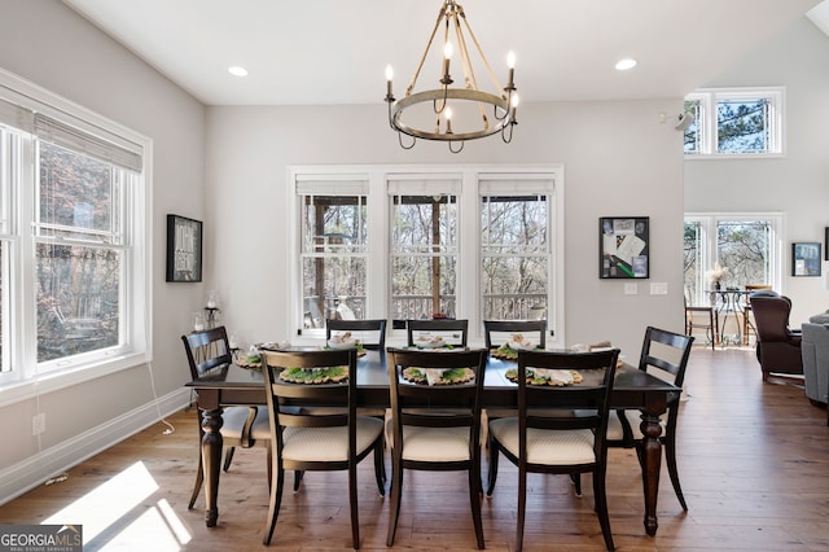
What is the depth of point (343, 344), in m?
2.575
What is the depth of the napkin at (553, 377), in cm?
192.0
